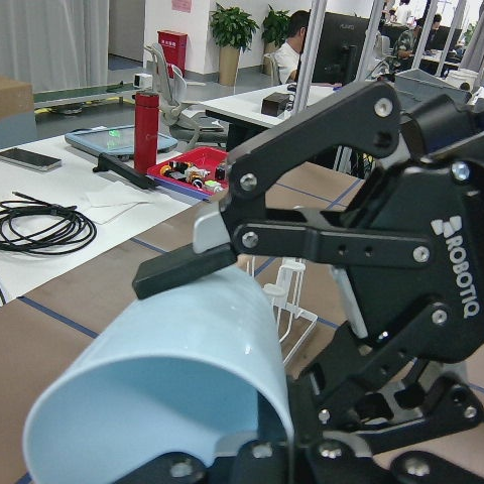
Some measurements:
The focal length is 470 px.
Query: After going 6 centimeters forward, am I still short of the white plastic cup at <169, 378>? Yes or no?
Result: no
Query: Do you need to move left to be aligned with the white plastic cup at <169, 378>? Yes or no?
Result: yes
